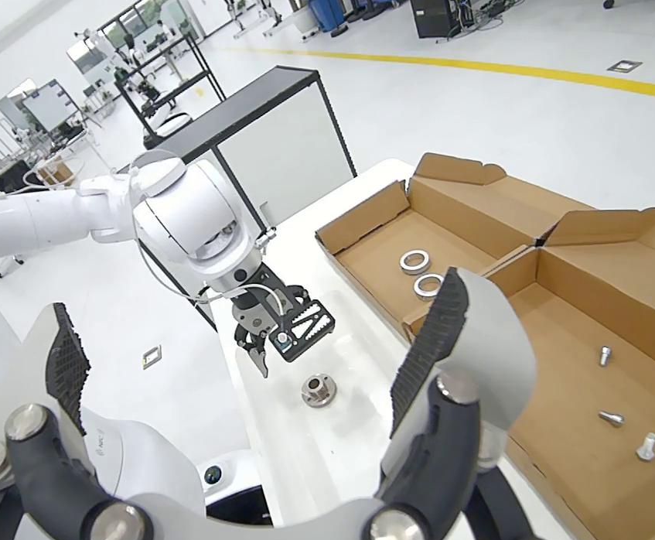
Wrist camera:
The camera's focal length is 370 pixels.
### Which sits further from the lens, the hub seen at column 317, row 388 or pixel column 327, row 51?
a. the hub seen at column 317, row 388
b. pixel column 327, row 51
b

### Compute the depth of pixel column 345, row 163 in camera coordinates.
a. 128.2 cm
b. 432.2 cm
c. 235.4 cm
a

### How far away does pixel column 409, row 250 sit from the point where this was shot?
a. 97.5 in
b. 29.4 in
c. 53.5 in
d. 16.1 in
b

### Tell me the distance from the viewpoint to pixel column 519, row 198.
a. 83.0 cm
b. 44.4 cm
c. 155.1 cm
a

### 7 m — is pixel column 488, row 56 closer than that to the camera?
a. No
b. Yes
b

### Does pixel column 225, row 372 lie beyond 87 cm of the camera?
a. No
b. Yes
b

